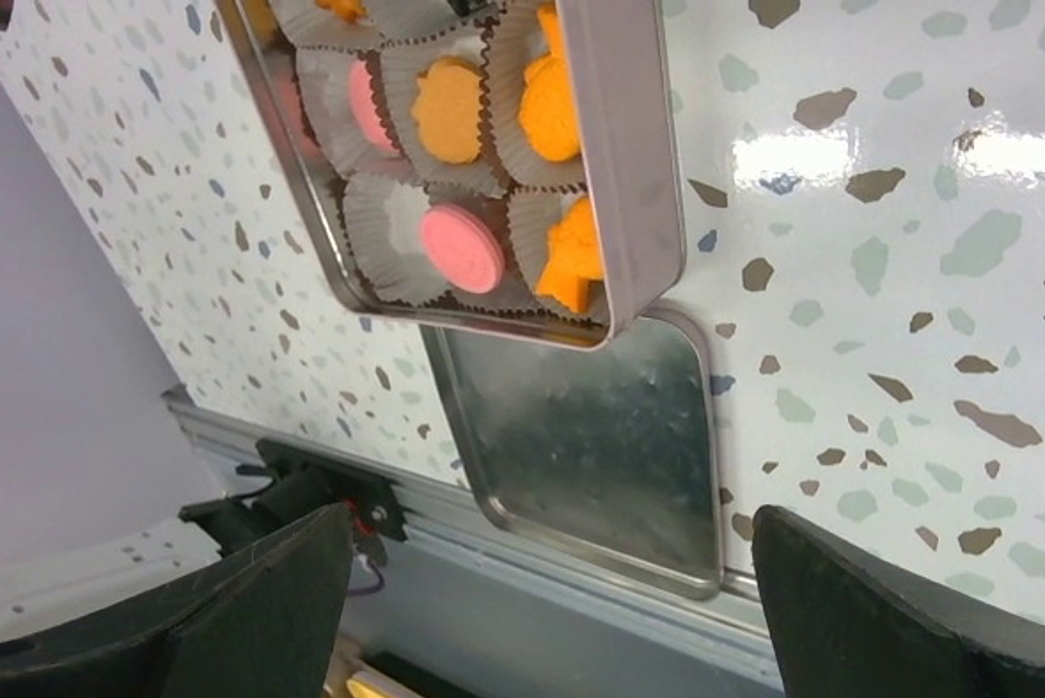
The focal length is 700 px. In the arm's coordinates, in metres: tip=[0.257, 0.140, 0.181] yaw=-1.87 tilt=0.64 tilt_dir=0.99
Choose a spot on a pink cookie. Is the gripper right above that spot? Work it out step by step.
Pink cookie: at (458, 240)
Spot straight below the gripper: (827, 235)
Gap right in the image ≈ -0.143 m
Gap up in the image ≈ -0.023 m
Image right, in the arm's axes = (cos(yaw), sin(yaw)) = (cos(-1.87), sin(-1.87)) = (-0.295, -0.956)
Image up, in the arm's axes = (-sin(yaw), cos(yaw)) = (0.956, -0.295)
Move = gap right · image right + gap up · image up = -0.143 · (-0.295, -0.956) + (-0.023) · (0.956, -0.295) = (0.020, 0.143) m
Target = tip + move = (0.257, 0.140) + (0.020, 0.143) = (0.277, 0.283) m
Length of the move = √(0.020² + 0.143²) = 0.144 m
Lined up (within 0.02 m)? 0.144 ≥ 0.02, so no
